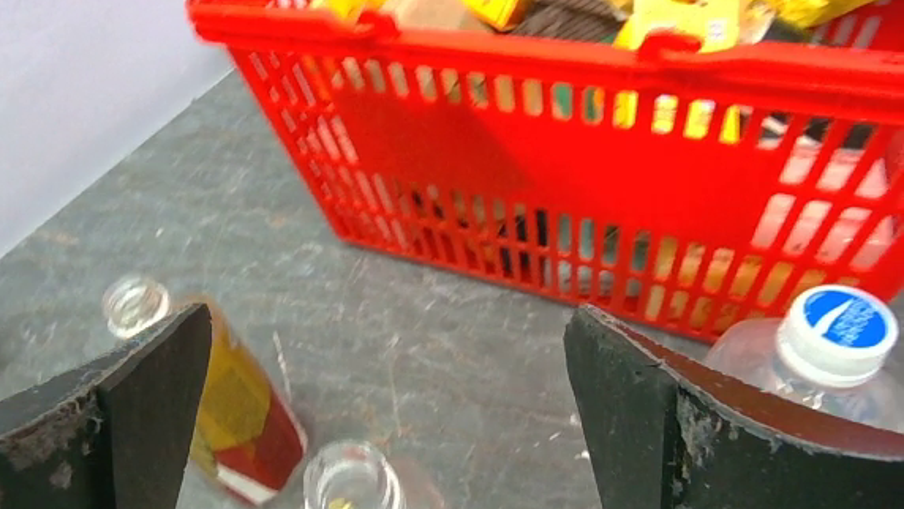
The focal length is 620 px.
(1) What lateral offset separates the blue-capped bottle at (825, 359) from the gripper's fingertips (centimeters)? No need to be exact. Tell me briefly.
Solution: Roughly 14 cm to the right.
